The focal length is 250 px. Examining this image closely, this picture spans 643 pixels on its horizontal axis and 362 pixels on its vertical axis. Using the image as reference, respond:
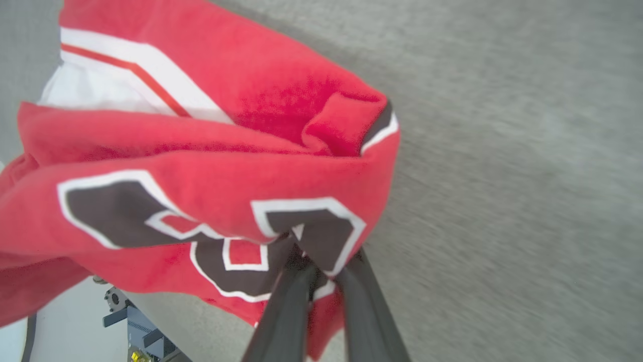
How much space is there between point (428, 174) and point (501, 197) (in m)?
0.028

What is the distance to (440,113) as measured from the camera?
0.321ft

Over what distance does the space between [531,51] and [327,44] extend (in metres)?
0.078

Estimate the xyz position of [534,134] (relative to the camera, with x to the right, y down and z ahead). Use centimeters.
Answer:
(7.8, -1.7, 8.9)

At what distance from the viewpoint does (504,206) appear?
0.307 feet

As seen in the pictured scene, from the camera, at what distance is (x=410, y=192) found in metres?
0.103

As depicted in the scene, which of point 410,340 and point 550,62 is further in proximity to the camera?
point 410,340

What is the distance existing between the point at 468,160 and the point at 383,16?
68 mm

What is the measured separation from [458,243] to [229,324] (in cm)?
14.1

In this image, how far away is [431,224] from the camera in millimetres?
102

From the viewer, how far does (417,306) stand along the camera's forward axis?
0.351ft

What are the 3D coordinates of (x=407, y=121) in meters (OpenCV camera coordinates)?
(0.035, -0.024, 0.101)

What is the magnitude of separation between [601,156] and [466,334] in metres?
0.085

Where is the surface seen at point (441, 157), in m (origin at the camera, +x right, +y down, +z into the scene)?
(0.048, -0.009, 0.099)

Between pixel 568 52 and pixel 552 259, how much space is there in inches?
2.98

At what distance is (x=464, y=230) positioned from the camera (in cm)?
9.8

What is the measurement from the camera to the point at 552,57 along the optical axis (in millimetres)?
86

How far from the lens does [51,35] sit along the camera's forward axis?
0.177 meters

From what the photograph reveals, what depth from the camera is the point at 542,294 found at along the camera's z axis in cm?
9.2
